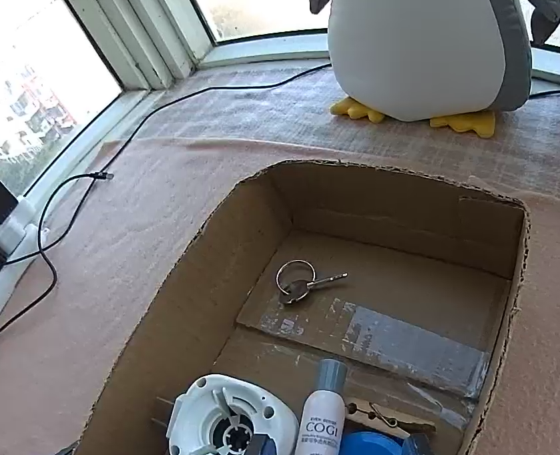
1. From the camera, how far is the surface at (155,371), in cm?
Maybe 21.5cm.
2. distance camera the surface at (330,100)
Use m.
The depth is 0.417m.
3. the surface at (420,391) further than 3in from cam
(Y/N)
Y
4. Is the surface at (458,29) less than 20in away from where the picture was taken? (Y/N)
Y
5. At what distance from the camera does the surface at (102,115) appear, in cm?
I'd say 59.9cm.
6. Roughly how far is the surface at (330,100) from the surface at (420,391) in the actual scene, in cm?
About 31.7cm, straight-line.
